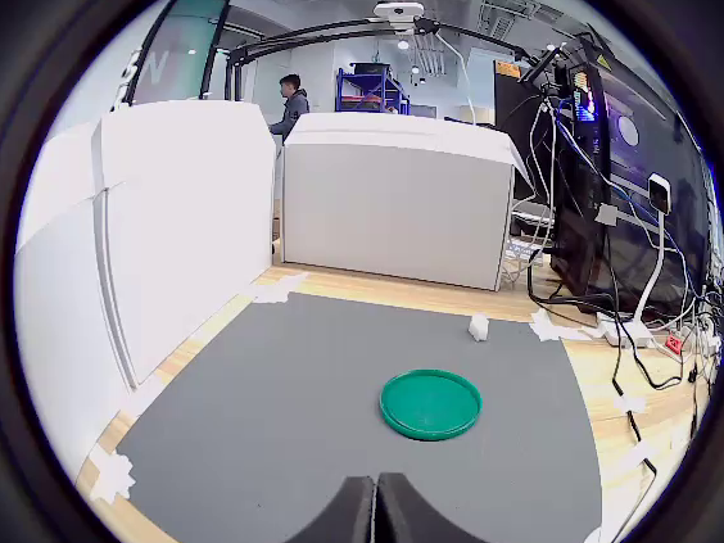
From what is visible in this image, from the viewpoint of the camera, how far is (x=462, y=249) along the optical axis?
0.505m

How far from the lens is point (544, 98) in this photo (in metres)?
0.455

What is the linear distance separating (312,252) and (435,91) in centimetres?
535.0

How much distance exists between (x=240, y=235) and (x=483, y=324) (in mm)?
324

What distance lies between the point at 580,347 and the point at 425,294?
0.236 metres

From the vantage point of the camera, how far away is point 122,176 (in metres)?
0.216

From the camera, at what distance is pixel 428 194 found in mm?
487

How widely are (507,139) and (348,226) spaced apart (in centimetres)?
28.1

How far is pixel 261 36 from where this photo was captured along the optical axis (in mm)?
2846

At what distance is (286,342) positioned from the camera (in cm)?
37.1

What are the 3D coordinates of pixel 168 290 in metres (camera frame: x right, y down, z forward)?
(-0.198, 0.017, 0.319)

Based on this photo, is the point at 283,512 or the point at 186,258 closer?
the point at 283,512

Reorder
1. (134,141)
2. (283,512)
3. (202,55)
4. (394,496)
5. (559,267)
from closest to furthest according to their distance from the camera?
(394,496), (283,512), (134,141), (559,267), (202,55)

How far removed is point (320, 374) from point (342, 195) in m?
0.282

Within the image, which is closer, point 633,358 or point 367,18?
point 633,358

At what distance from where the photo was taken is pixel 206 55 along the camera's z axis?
211.4cm

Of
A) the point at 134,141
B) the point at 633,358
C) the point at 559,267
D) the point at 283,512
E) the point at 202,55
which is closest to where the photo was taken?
the point at 283,512

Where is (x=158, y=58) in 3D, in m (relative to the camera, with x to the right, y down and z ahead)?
(-1.508, -1.597, 1.483)

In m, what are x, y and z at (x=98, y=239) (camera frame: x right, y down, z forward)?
(-0.212, -0.029, 0.197)

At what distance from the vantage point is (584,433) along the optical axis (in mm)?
223

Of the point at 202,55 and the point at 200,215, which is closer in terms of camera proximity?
the point at 200,215

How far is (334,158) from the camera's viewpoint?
49.9 centimetres

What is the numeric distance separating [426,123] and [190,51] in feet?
8.539
